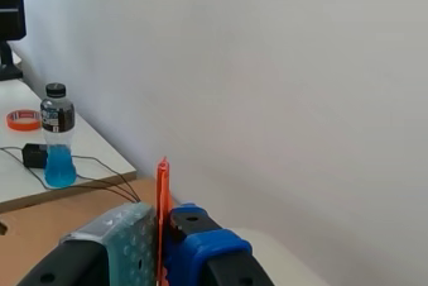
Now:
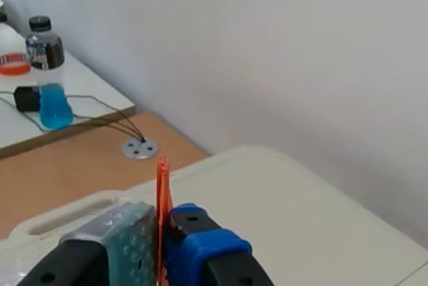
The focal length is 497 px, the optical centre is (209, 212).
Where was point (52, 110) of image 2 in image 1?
[57, 169]
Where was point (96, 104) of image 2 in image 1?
[99, 166]
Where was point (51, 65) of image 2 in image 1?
[61, 128]
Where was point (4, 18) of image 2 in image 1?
[20, 75]
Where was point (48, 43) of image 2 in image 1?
[61, 109]
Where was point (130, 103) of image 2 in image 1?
[131, 167]
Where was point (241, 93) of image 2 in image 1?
[238, 172]
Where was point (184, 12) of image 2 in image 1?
[191, 93]
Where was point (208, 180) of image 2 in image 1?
hidden
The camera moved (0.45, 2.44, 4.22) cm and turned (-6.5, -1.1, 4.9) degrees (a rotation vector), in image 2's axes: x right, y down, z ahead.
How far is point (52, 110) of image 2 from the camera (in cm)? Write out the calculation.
Same point in image 1: (57, 169)
Lens distortion: small
Without the rotation = (57, 169) rotated by (6.5, 1.1, -4.9) degrees = (60, 125)
Disparity in y = 125 - 110 = 15 px
Pixels from centre = 125 - 212 = -87 px
Depth = (focal length * move down - pixels from centre * move ahead) / disparity = (497 * 2.44 - (-87) * 4.22) / 15 = (1212.68 - (-367.14)) / 15 = 1579.82 / 15 = 105.3 cm
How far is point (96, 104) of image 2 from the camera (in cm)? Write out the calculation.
Same point in image 1: (99, 166)
Lens distortion: small
Without the rotation = (99, 166) rotated by (6.5, 1.1, -4.9) degrees = (101, 118)
Disparity in y = 118 - 104 = 14 px
Pixels from centre = 118 - 212 = -94 px
Depth = (focal length * move down - pixels from centre * move ahead) / disparity = (497 * 2.44 - (-94) * 4.22) / 14 = (1212.68 - (-396.68)) / 14 = 1609.36 / 14 = 115.0 cm
